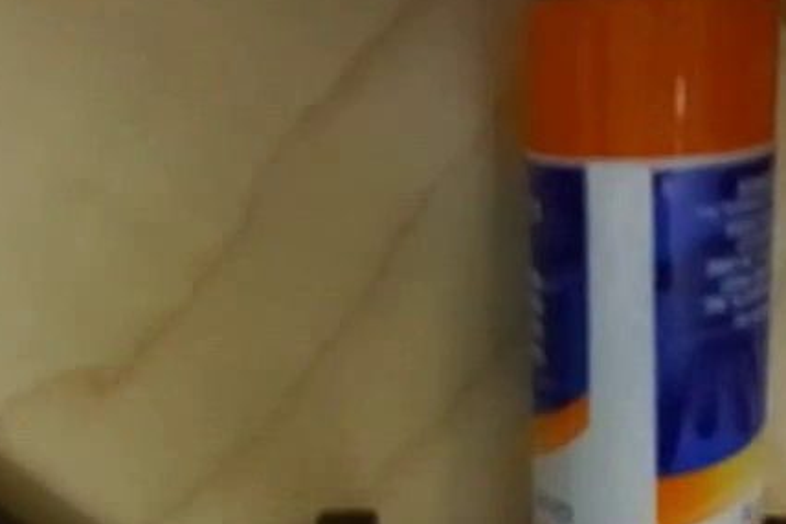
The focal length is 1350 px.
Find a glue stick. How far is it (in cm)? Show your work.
Location: (651, 407)
Edges: (534, 422), (765, 429)
Size in the image = sqrt((765 - 534)**2 + (429 - 422)**2) = 231 px
True size ~ 2.6 cm
Distance = focal length * true size / size in the image = 1350 * 2.6 / 231 = 15.2 cm
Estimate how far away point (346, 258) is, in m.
0.159
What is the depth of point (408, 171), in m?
0.157
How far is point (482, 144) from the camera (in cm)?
15.7
